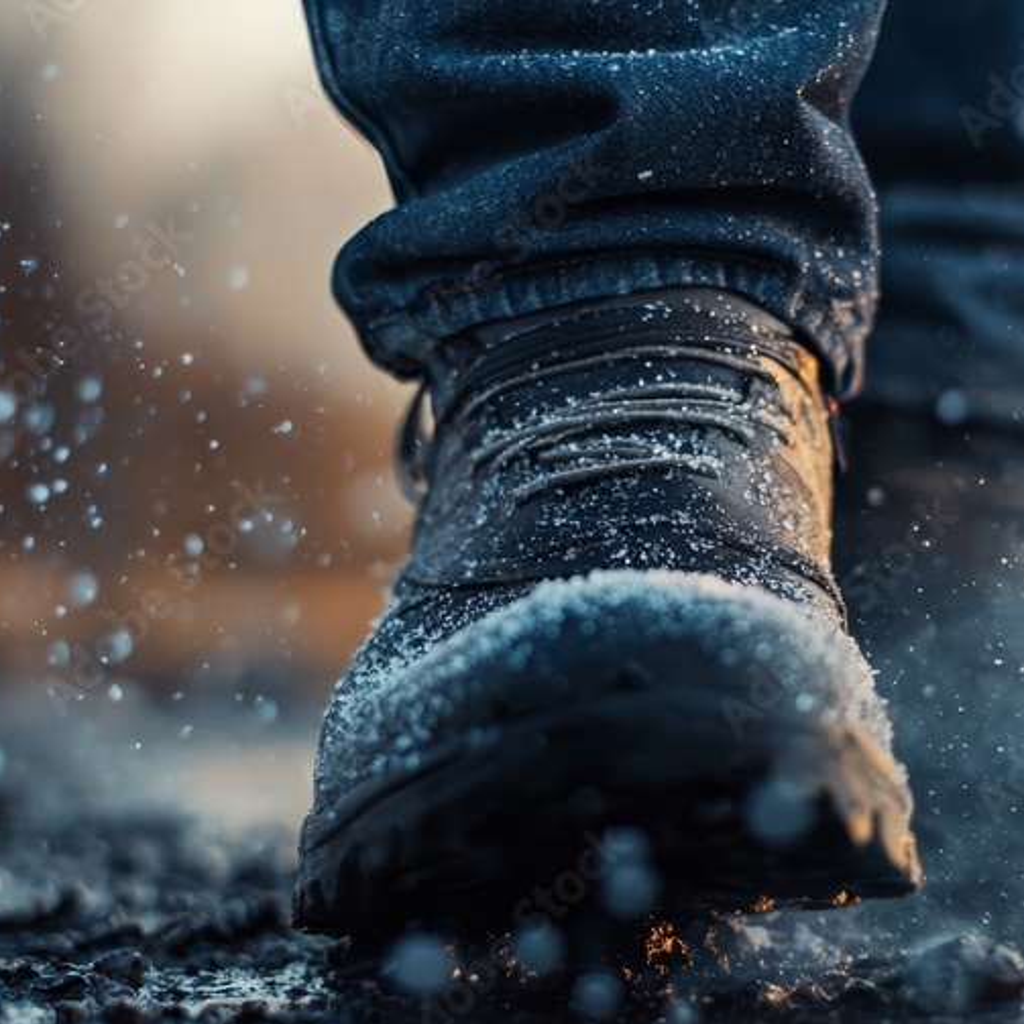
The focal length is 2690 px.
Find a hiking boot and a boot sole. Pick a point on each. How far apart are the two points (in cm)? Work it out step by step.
Hiking boot: pixel (607, 646), depth: about 50.8 cm
Boot sole: pixel (611, 794), depth: about 50.1 cm
Gap in the image plane: about 2.7 cm
Depth gap = 50.8 - 50.1 = 0.7 cm
Total distance = sqrt(gap in the image plane^2 + depth gap^2) = sqrt(2.7^2 + 0.7^2) = 2.8 cm
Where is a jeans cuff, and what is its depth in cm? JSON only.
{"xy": [603, 283], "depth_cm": 61.1}
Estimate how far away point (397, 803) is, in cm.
51.7
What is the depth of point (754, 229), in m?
0.622
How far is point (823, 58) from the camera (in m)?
0.635
